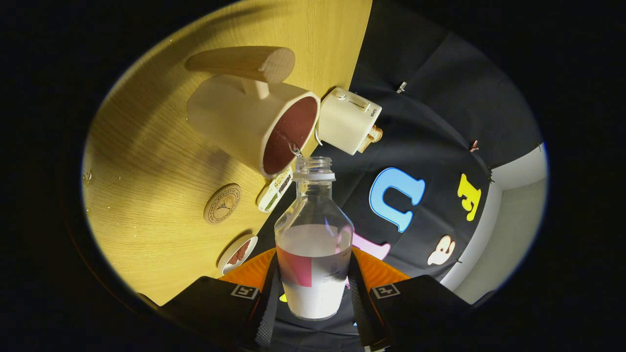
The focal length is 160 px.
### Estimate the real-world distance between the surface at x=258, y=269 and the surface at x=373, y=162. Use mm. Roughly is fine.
767 millimetres.

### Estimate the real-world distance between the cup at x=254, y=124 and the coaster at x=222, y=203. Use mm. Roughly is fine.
210 millimetres.

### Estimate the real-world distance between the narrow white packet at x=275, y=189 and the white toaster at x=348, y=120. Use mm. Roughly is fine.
281 millimetres.

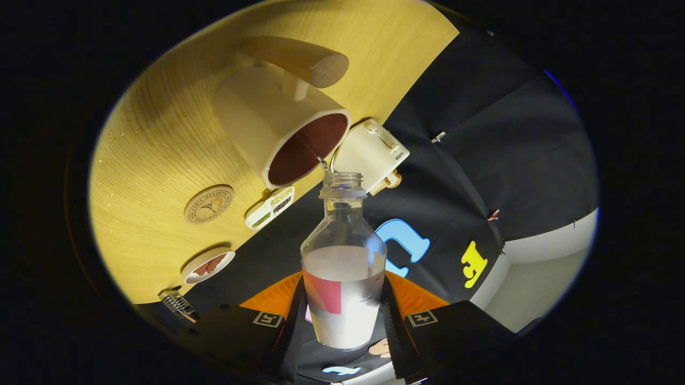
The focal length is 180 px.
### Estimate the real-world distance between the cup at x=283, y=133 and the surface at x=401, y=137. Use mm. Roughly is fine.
1028 millimetres.

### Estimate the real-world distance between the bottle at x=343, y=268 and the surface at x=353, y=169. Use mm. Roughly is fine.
427 millimetres.

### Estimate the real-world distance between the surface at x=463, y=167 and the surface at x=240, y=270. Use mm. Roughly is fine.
1418 millimetres.

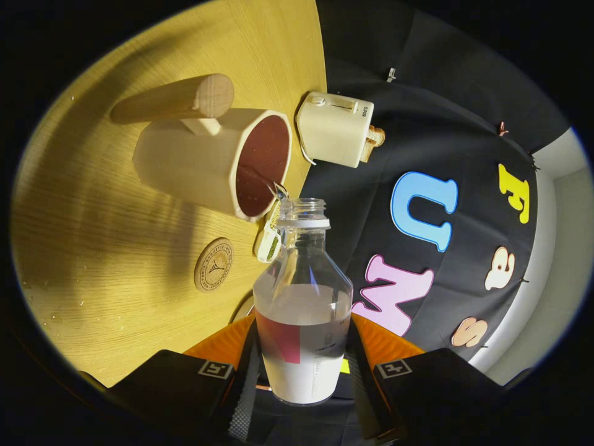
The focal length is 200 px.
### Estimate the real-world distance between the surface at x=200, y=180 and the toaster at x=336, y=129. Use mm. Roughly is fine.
374 millimetres.

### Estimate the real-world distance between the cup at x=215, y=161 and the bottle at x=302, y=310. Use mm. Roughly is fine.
89 millimetres.

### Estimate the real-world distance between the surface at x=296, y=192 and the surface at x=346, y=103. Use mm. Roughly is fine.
355 millimetres.

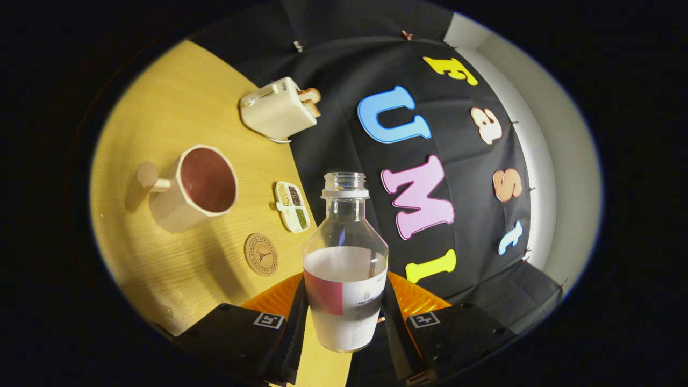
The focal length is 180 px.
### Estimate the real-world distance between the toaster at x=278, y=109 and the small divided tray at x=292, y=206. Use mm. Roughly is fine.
283 millimetres.

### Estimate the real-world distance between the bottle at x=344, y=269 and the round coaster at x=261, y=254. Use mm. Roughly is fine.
230 millimetres.

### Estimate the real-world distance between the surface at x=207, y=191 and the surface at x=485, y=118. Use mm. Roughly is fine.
1181 millimetres.

